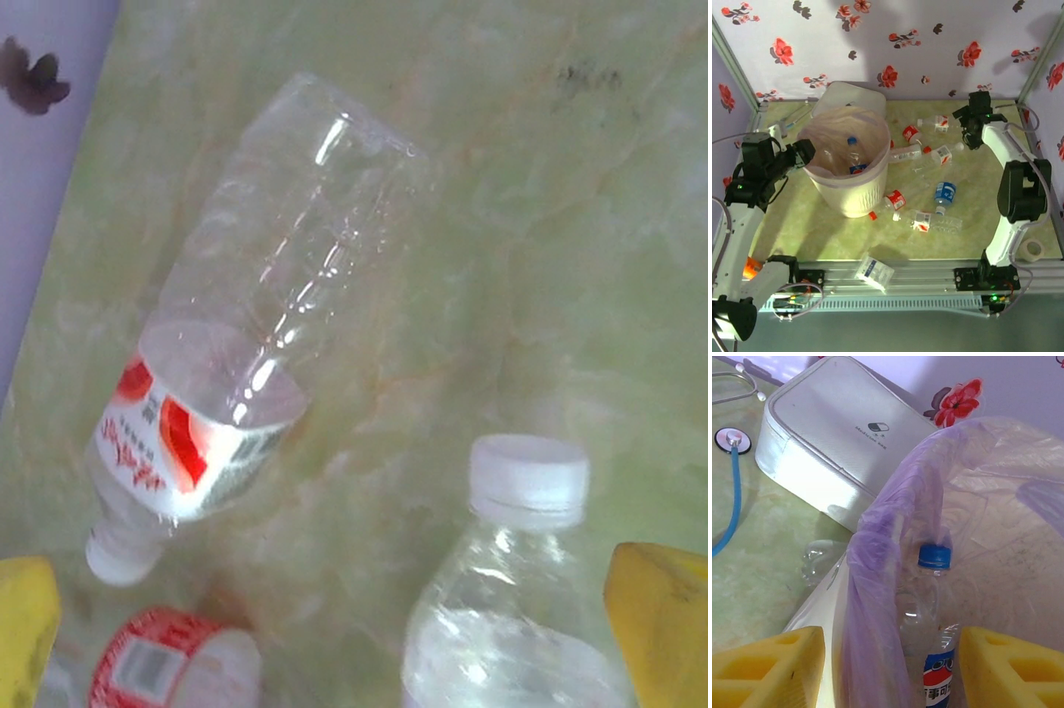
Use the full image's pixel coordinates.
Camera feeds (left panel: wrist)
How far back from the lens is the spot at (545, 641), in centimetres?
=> 18.1 centimetres.
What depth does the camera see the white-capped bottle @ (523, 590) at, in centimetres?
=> Somewhere near 19.9 centimetres.
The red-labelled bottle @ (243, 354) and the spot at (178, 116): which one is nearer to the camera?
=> Should be the red-labelled bottle @ (243, 354).
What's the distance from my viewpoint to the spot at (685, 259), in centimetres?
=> Close to 17.4 centimetres.
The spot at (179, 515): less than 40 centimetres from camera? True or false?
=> true
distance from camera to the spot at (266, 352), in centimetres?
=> The spot at (266, 352) sits about 18.5 centimetres away.
